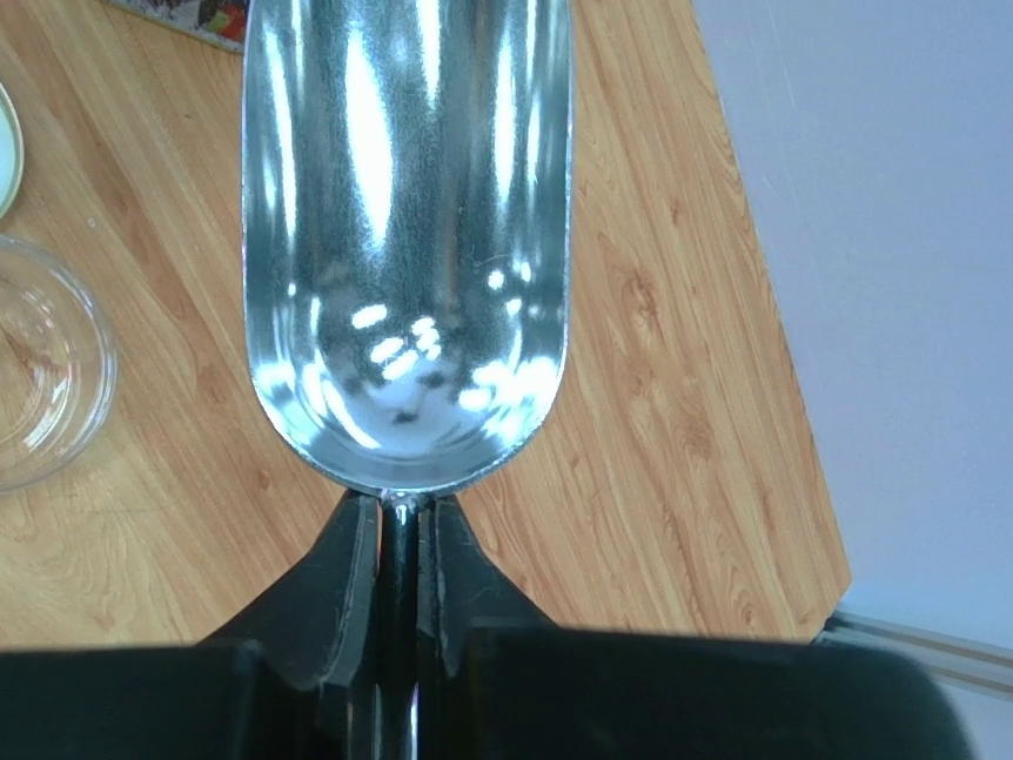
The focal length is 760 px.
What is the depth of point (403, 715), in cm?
10.5
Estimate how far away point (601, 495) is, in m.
0.490
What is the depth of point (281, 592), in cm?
9.3
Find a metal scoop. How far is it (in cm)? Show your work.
Position in the image: (407, 92)
Opposite edges: (272, 421), (543, 421)
Size in the image = 543 − 272 = 271 px
Real size ≈ 4.4 cm
Depth = focal length × real size ÷ size in the image = 760 × 4.4 ÷ 271 = 12.3 cm
